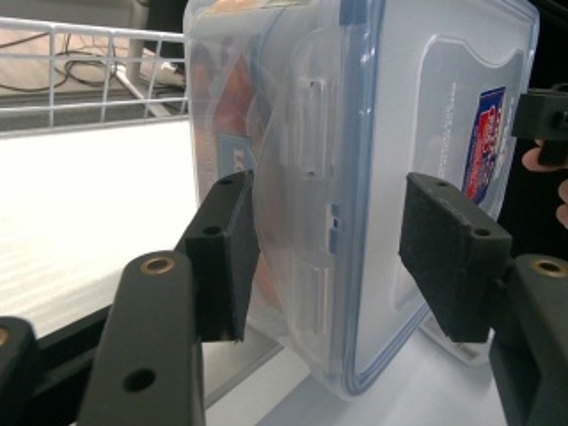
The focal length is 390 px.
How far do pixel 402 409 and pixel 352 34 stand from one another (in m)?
0.392

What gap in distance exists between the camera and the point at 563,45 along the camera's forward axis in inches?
33.36

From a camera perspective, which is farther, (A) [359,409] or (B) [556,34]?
(B) [556,34]

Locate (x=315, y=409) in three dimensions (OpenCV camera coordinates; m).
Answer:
(0.029, 0.180, 0.350)

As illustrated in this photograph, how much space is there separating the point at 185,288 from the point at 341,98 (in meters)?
0.060

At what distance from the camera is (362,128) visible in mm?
97

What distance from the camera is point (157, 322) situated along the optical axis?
0.062 metres

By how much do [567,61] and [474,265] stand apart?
1044 millimetres

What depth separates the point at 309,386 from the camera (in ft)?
1.191

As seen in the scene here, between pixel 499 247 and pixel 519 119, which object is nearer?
pixel 499 247

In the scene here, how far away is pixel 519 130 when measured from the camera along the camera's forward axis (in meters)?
0.206

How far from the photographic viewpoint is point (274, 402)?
0.327 meters

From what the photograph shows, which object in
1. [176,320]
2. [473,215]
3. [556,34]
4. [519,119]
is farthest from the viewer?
[556,34]

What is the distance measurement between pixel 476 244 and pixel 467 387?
1.456ft

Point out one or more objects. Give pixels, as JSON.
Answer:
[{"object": "container", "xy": [320, 134]}]

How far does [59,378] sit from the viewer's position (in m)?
0.064

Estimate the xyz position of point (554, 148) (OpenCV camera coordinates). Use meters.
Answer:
(0.188, -0.045, 0.255)

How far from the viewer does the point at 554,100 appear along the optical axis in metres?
0.194
